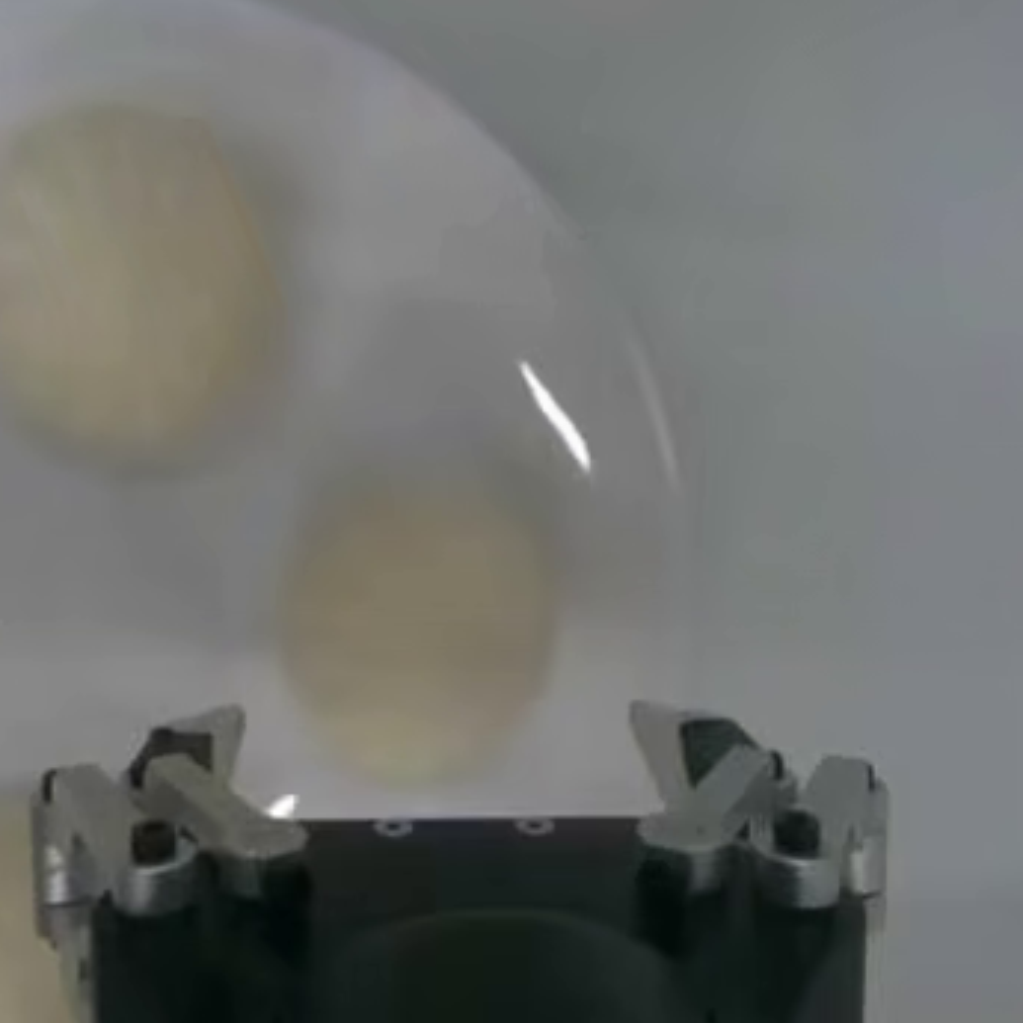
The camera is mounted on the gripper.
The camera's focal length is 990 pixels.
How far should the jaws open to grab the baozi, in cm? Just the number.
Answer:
7.9
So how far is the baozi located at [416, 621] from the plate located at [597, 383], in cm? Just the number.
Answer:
8.4
